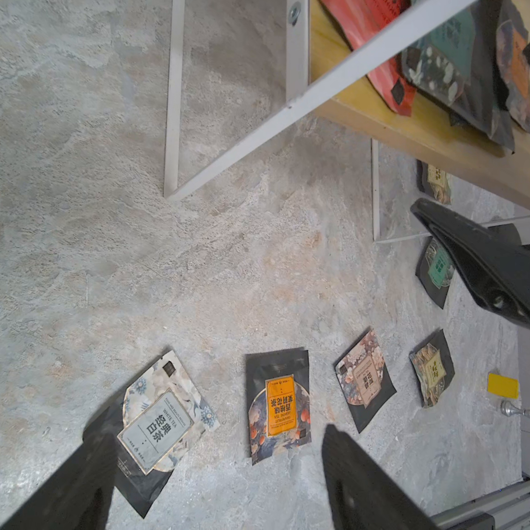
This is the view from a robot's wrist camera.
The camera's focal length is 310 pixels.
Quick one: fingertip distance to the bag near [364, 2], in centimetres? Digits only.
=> 17.7
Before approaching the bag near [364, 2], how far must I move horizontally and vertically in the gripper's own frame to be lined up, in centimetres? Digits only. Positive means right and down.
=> 6.4, -12.4
